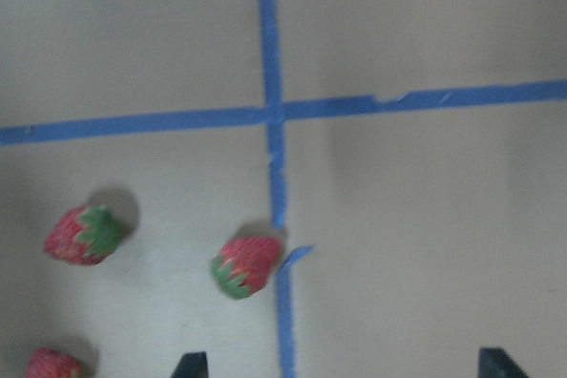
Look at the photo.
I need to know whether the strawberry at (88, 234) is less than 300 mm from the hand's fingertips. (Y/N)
Y

